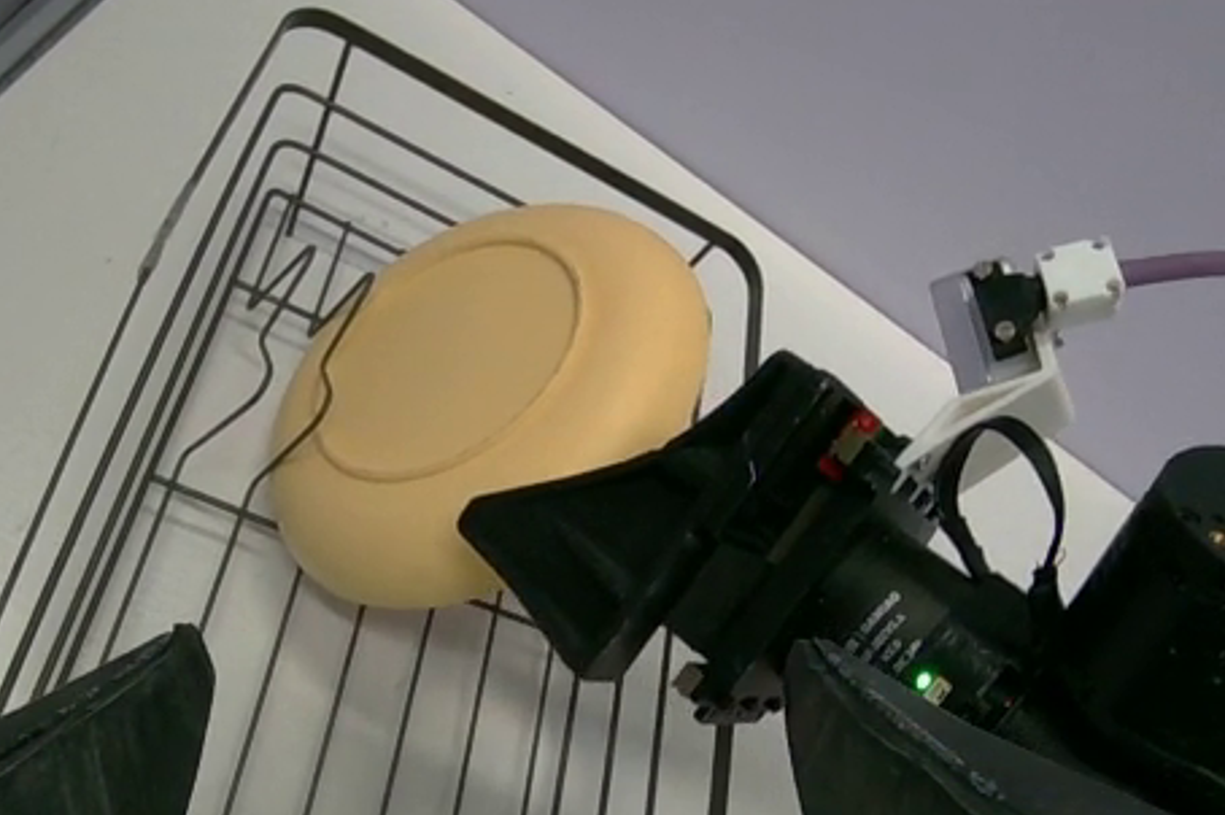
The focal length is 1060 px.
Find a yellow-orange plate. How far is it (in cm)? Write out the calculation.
Pixel: (487, 400)
Edges: (295, 558), (660, 237)
Size in the image = √((660 - 295)² + (558 - 237)²) = 486 px
Physical size ≈ 18.9 cm
Distance = focal length · physical size / size in the image = 1060 · 18.9 / 486 = 41.2 cm
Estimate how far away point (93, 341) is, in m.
0.462
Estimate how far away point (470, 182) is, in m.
0.599
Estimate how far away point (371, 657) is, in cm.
46.6
